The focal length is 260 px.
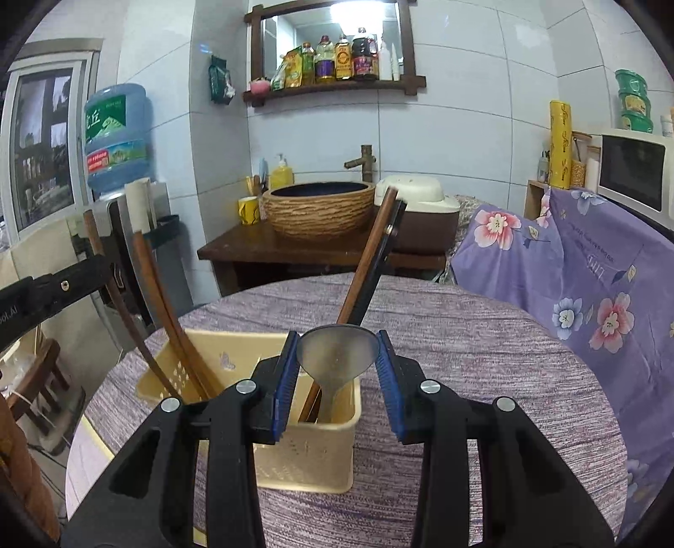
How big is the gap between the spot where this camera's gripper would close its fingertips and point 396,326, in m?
0.29

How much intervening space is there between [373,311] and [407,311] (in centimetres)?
6.1

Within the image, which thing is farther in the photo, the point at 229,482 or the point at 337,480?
the point at 337,480

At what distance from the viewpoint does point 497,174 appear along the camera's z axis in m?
0.91

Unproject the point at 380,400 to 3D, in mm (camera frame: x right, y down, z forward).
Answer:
(51, 153, 281)

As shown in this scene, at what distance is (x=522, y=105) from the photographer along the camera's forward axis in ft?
2.40

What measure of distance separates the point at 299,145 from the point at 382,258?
1040mm

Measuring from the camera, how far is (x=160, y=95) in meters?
0.61

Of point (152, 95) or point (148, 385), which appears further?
point (152, 95)

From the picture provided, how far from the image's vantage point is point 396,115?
0.90 metres

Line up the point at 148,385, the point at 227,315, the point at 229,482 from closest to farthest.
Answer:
1. the point at 229,482
2. the point at 148,385
3. the point at 227,315

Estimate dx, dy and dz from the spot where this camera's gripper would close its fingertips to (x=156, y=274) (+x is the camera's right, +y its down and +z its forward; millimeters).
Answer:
(-136, -35, 29)

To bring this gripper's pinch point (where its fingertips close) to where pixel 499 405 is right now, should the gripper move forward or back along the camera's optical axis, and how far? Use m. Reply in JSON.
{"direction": "back", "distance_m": 0.064}

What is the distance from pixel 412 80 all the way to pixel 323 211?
2.166 ft

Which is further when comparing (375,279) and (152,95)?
(152,95)

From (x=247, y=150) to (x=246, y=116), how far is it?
6.66 inches

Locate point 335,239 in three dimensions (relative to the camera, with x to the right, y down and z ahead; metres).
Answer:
(-0.008, -0.100, 0.780)

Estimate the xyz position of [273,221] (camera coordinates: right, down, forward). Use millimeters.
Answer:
(-204, -160, 791)

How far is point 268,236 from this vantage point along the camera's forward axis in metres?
0.86

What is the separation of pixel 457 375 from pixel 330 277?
1.119 ft

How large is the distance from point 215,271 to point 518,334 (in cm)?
95.4

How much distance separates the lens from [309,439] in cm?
11.6

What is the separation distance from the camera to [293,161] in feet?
3.48

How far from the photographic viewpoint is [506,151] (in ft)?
2.80

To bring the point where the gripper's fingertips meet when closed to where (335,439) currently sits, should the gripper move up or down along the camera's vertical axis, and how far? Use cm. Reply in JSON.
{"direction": "down", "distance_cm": 5.0}

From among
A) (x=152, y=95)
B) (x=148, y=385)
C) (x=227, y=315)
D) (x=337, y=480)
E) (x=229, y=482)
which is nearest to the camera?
(x=229, y=482)

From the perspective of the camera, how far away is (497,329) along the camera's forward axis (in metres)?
0.36
